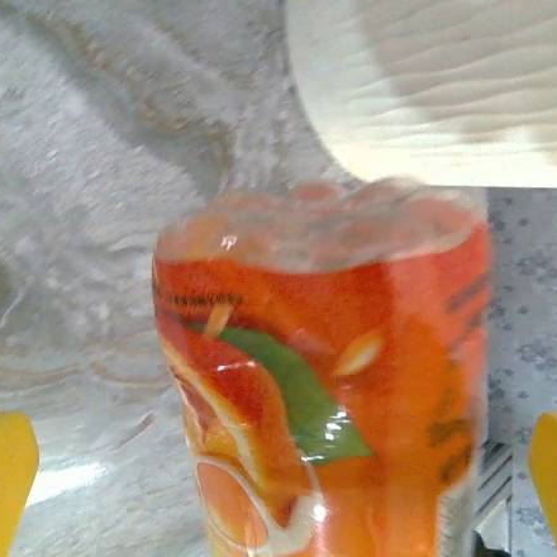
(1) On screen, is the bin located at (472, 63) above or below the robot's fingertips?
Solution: In the shot, the bin located at (472, 63) is above the robot's fingertips.
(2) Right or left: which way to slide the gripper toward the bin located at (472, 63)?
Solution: Right, I think.
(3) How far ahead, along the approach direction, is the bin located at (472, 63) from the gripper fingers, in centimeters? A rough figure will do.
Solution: The bin located at (472, 63) is 20cm ahead.
